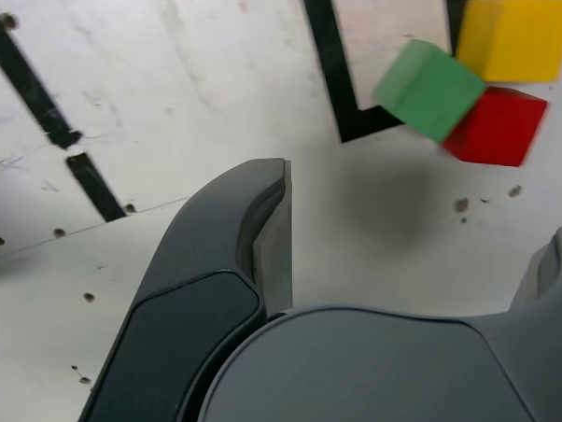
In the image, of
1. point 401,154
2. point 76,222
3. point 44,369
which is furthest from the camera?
point 44,369

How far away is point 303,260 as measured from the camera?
11.87 inches

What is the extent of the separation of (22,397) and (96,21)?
38.7cm

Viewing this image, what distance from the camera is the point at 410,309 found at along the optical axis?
329mm

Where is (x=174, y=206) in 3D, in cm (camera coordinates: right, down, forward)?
(-8.1, -0.3, 27.6)

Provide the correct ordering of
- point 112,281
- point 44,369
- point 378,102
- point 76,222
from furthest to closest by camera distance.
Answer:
point 44,369 > point 112,281 > point 76,222 > point 378,102

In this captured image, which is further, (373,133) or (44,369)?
(44,369)

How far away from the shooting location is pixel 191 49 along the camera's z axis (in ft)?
0.73

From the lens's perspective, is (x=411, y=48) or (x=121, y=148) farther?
(x=121, y=148)

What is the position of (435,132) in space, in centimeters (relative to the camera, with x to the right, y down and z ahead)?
(8.8, -4.5, 20.8)

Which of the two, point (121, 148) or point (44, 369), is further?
point (44, 369)

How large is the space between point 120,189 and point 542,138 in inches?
11.96

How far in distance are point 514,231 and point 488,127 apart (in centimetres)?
12.5

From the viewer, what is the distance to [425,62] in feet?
0.63

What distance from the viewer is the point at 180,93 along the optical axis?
0.24 meters

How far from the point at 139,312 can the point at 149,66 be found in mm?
199

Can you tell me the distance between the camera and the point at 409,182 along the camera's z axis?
0.883 feet

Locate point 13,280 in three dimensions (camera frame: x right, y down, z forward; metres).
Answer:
(-0.229, 0.059, 0.306)

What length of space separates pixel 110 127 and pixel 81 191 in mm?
58

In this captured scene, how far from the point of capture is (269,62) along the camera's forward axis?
22.8 cm

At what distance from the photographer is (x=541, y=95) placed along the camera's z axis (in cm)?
24.0

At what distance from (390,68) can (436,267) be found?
6.65 inches

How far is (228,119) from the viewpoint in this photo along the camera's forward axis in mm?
245
